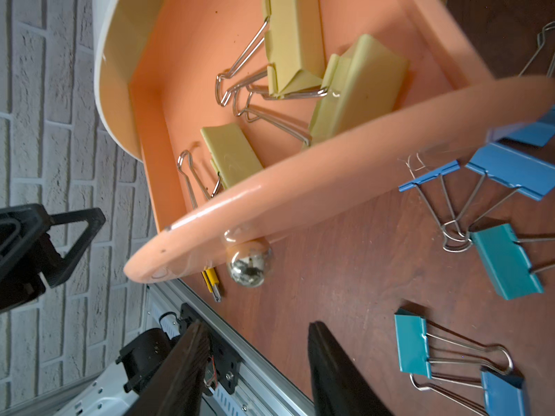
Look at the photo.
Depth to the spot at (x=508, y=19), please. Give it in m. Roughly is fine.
Its depth is about 0.20 m.

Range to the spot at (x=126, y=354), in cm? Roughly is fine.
That's 39 cm.

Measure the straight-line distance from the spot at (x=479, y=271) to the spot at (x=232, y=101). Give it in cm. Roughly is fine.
24 cm or so.

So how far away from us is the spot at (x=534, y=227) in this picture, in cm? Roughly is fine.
That's 20 cm.

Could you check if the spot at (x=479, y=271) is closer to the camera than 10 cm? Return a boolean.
false

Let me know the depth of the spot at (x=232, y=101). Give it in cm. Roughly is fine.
I'd estimate 15 cm.

